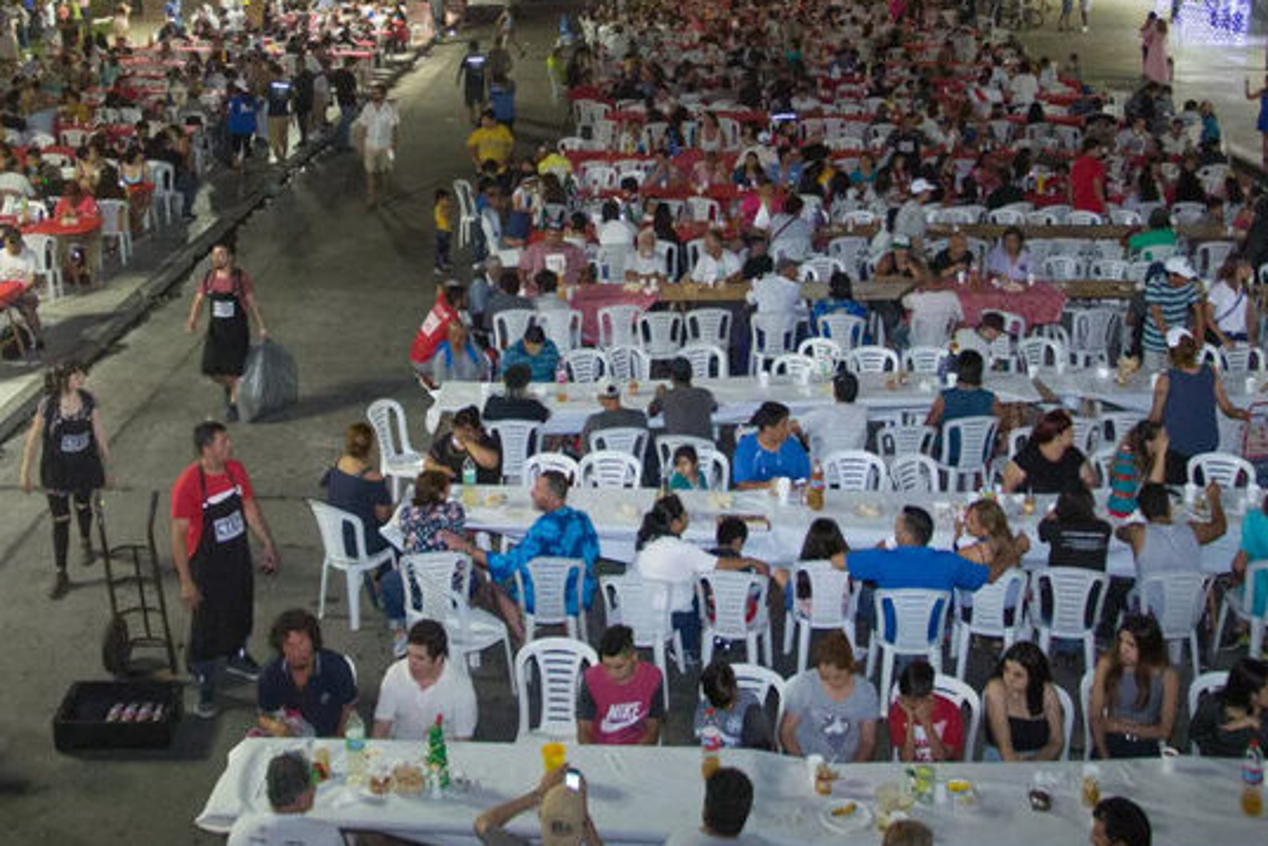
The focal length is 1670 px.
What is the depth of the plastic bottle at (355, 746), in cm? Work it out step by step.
Endpoints: (355, 709), (356, 782)
Physical size ~ 30.8 cm
Apparent size = sqrt((356 - 355)**2 + (782 - 709)**2) = 73 px
Depth = focal length * physical size / apparent size = 1670 * 30.8 / 73 = 704.6 cm
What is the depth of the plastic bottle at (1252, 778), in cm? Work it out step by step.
Endpoints: (1253, 740), (1251, 817)
Physical size ~ 31.9 cm
Apparent size = sqrt((1253 - 1251)**2 + (817 - 740)**2) = 77 px
Depth = focal length * physical size / apparent size = 1670 * 31.9 / 77 = 691.9 cm
